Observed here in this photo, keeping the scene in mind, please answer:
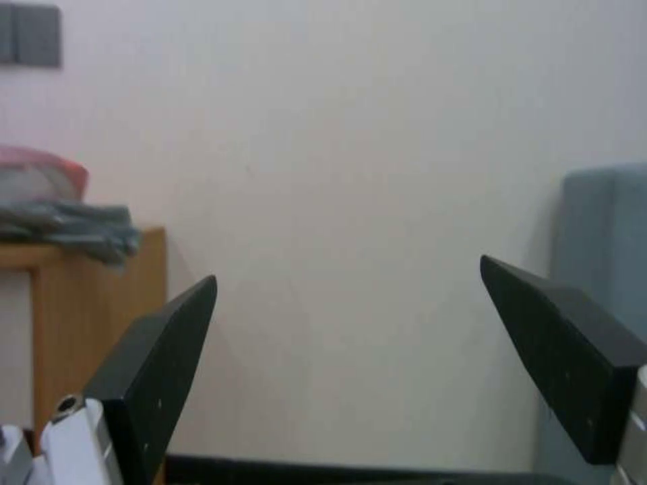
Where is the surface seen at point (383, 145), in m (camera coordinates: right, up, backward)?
(0.126, 0.157, -0.690)

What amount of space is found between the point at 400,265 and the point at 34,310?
0.605 m

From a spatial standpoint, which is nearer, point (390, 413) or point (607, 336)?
point (607, 336)

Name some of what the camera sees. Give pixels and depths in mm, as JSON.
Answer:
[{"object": "bare wall", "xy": [350, 168], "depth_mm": 694}]

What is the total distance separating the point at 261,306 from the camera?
28.19 inches

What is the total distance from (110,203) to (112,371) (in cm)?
74.0

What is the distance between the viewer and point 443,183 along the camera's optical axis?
69.8cm

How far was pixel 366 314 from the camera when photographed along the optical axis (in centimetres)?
72.0

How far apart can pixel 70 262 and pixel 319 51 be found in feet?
1.690

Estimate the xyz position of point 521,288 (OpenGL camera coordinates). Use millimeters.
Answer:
(59, -10, -96)

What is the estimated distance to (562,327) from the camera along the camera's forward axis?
81mm

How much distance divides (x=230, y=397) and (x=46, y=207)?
45.9cm

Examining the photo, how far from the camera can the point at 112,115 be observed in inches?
26.74

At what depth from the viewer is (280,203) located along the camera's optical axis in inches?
27.49

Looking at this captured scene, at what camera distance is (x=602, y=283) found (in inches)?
22.39

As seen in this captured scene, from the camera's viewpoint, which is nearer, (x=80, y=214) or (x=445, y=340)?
(x=80, y=214)

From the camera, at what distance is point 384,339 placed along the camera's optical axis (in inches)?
28.56

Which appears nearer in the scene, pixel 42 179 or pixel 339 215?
pixel 42 179
